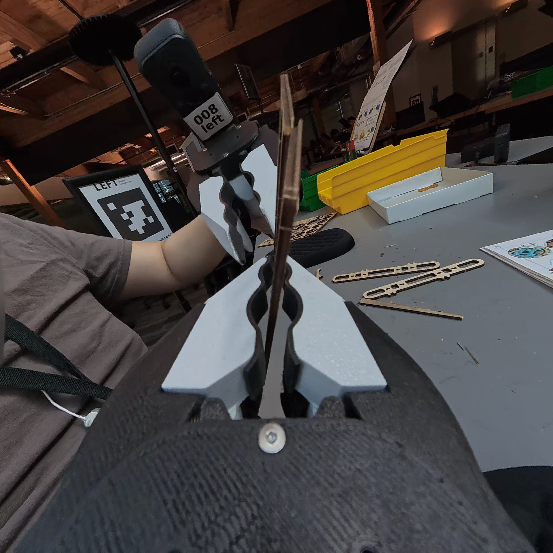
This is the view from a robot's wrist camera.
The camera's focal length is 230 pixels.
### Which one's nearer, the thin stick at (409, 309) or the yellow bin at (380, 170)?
The thin stick.

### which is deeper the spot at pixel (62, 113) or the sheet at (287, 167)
The spot at pixel (62, 113).

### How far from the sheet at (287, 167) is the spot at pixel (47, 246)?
~41.4cm.

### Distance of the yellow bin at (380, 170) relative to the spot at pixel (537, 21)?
~647.2cm.

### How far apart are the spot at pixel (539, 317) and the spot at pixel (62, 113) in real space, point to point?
~633.5cm.

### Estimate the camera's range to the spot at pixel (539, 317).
~17.8cm.

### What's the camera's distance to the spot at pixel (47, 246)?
~32.3cm.

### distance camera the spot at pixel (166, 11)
~280.4cm.

